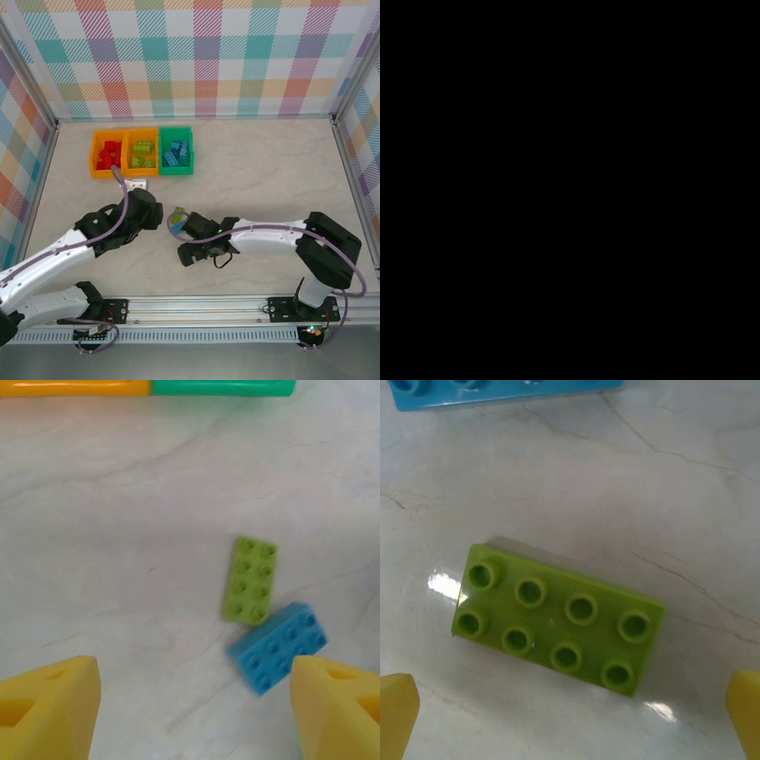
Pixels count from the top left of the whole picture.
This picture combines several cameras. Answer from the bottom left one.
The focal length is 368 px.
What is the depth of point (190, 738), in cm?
23.7
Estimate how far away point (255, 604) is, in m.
0.263
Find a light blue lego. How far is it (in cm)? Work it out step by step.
Pixel: (277, 646)
Edges: (240, 674), (316, 618)
Span in the image = sqrt((316 - 240)**2 + (674 - 618)**2) = 94 px
True span ~ 6.4 cm
Distance from the camera = focal length * true span / span in the image = 368 * 6.4 / 94 = 25.1 cm
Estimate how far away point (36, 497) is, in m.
0.276
